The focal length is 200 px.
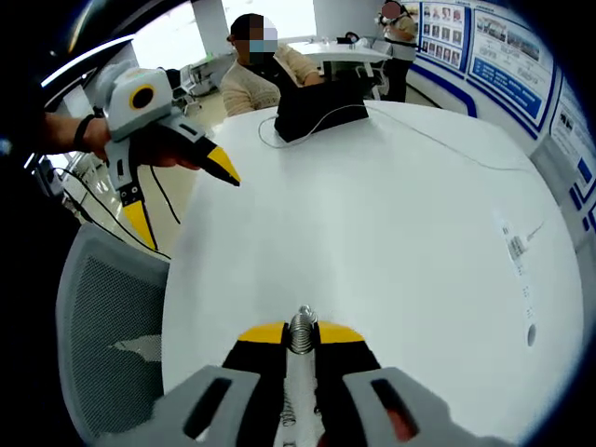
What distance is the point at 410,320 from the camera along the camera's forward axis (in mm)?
185

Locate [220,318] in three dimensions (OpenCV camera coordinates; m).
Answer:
(-0.101, 0.108, 0.210)

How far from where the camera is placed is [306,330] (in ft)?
0.351

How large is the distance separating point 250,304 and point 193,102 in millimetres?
3985

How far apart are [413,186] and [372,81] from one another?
25.2 centimetres

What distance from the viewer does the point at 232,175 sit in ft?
0.609

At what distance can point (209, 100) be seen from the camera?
293.8 centimetres

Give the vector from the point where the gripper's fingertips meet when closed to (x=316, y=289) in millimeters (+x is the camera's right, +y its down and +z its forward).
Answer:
(13, 6, 95)

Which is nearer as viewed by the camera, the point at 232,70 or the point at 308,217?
the point at 308,217

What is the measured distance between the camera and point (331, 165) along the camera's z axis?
326 millimetres

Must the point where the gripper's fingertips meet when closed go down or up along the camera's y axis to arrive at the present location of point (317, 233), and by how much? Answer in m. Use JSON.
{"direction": "up", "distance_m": 0.058}

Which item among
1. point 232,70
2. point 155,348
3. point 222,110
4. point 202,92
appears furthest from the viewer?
point 202,92

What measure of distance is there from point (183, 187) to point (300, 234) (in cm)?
175.7

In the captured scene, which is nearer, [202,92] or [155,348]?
[155,348]

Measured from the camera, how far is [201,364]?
6.98 inches

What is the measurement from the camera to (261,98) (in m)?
0.659

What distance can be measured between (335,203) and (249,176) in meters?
0.164

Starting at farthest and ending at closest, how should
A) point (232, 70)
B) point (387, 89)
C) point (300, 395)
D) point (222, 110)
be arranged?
point (222, 110) > point (387, 89) > point (232, 70) > point (300, 395)

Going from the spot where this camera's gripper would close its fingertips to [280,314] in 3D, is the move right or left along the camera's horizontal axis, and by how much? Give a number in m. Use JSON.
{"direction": "left", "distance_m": 0.028}

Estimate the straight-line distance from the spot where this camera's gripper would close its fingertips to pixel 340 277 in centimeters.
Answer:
10.7

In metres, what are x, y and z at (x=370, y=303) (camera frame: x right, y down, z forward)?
(0.078, 0.083, 0.204)

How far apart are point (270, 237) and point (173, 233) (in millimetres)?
1420

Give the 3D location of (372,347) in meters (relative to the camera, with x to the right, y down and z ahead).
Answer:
(0.077, 0.128, 0.177)

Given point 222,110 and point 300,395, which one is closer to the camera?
point 300,395

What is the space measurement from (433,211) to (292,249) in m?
0.223

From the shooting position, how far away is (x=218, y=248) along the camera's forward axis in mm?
262

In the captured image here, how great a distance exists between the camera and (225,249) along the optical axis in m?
0.260
